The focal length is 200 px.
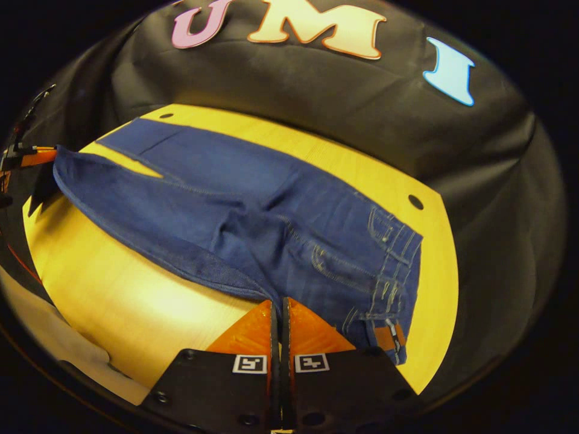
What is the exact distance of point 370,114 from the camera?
0.43m

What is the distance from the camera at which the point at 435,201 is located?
50.1 cm

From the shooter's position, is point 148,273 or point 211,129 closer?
point 148,273

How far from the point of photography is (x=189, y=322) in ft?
0.56

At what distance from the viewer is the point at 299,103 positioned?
1.568ft

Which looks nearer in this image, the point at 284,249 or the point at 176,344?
the point at 176,344

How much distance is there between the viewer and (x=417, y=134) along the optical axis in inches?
16.50

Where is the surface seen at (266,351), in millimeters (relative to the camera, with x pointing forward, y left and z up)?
(74, 10, -76)

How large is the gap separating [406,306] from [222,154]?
47.5 cm

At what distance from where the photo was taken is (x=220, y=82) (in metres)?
0.45

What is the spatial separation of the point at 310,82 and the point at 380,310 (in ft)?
1.98

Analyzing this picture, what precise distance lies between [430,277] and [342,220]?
23.7 cm

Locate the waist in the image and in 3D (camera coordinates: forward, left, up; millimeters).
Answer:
(393,283), at (260, -167, -117)

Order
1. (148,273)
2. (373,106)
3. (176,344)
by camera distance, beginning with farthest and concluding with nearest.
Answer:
(373,106)
(148,273)
(176,344)

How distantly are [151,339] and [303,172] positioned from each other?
41.1 centimetres

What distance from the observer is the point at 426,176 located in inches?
20.48

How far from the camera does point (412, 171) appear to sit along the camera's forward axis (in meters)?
0.53

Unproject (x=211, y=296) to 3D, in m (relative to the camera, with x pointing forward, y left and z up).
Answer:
(0.200, 0.092, -0.108)
